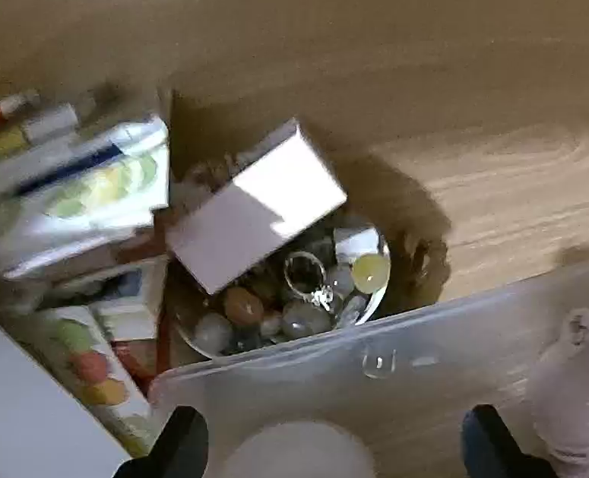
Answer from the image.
> From this vantage point, how far off is pixel x=438, y=454?
1) 0.663 m 2) 0.355 m 3) 0.101 m 4) 0.190 m
4) 0.190 m
> Camera distance of pixel x=185, y=82?
1) 0.447 m 2) 0.217 m 3) 0.919 m 4) 0.106 m
2) 0.217 m
> distance camera pixel x=235, y=309
1) 0.195 m 2) 0.341 m 3) 1.038 m 4) 0.595 m
1) 0.195 m
